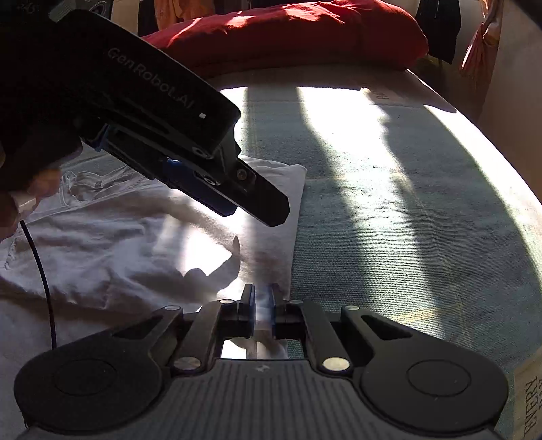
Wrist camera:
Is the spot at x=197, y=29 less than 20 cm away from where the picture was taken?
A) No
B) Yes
A
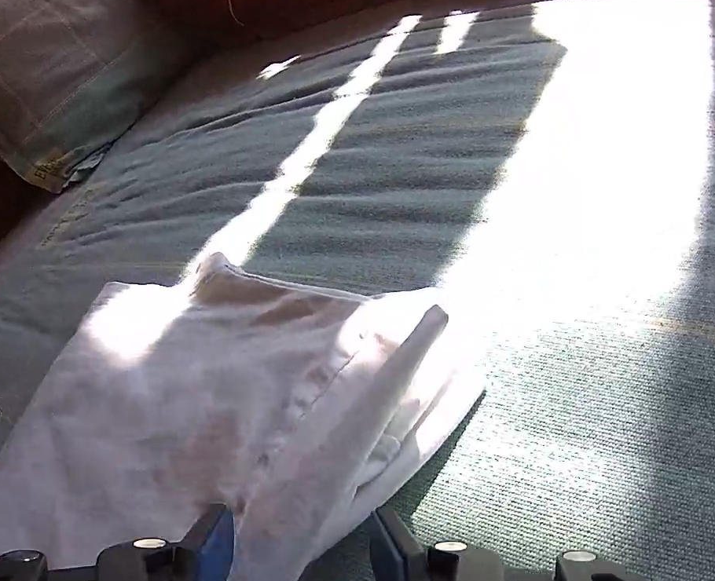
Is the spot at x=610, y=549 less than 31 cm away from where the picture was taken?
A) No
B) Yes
B
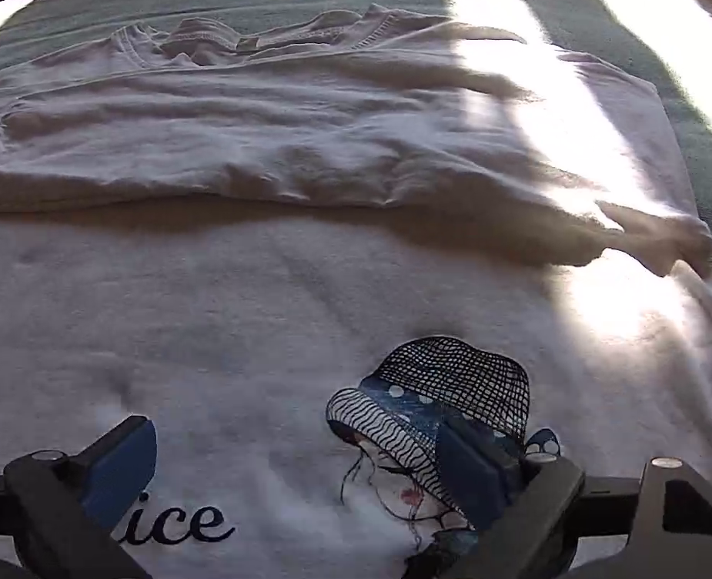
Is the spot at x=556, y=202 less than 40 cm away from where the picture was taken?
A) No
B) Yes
B
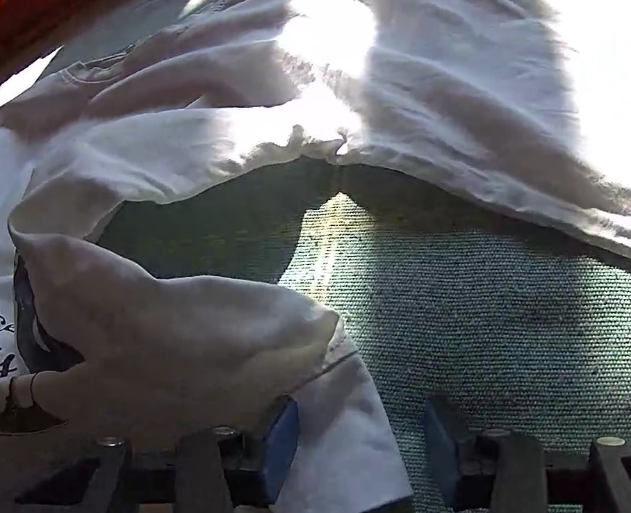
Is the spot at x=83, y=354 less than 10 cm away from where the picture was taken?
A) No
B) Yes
A
